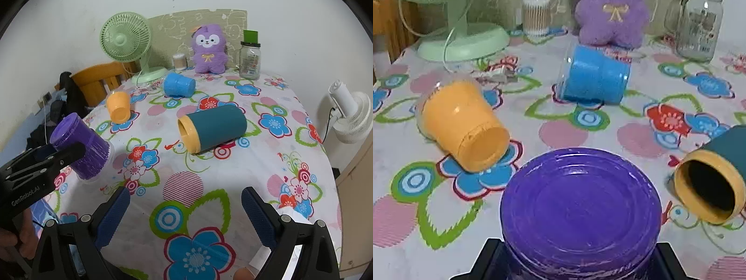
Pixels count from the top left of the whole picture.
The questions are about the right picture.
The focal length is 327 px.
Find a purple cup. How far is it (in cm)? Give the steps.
Pixel: (580, 248)
Edge pixels: (507, 256), (651, 256)
Apparent span = 651 - 507 = 144 px
Real span: about 4.7 cm
Depth = focal length * real span / apparent span = 327 * 4.7 / 144 = 10.7 cm
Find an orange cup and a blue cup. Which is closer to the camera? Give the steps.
Orange cup: pixel (466, 126), depth: about 27.3 cm
Blue cup: pixel (593, 75), depth: about 37.4 cm
Compare the depths: 27.3 < 37.4
Closer: orange cup
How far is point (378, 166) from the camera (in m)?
0.298
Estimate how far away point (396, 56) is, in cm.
60.6
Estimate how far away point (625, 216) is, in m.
0.107
